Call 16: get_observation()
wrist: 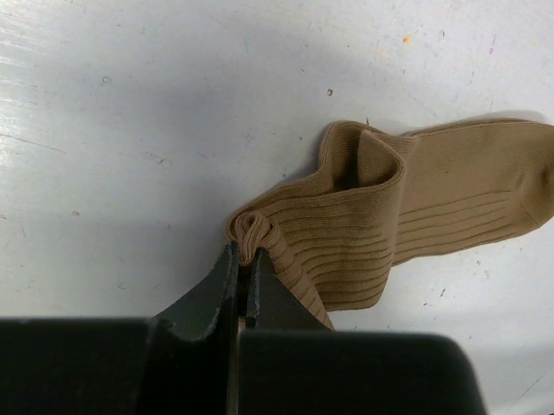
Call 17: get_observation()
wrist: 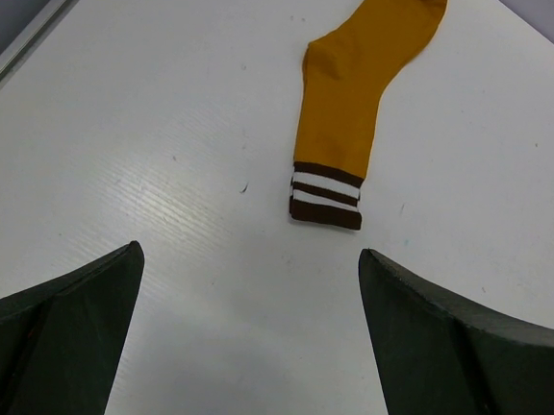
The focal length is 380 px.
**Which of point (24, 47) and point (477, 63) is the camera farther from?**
Point (477, 63).

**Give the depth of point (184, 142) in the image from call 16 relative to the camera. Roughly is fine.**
141 mm.

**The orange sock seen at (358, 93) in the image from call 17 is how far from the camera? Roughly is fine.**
390 mm.

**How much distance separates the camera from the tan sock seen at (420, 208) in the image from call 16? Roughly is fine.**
214 mm.

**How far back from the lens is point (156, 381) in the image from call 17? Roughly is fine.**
305 mm.

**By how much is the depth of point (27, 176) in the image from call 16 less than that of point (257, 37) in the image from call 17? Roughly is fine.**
257 mm.

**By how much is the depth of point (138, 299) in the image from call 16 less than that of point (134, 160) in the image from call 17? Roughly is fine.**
170 mm.

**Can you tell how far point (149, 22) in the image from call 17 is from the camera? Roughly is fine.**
351 mm.

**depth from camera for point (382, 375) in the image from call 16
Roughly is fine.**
31 mm.

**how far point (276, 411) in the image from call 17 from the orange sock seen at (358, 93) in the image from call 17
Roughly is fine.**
315 mm.

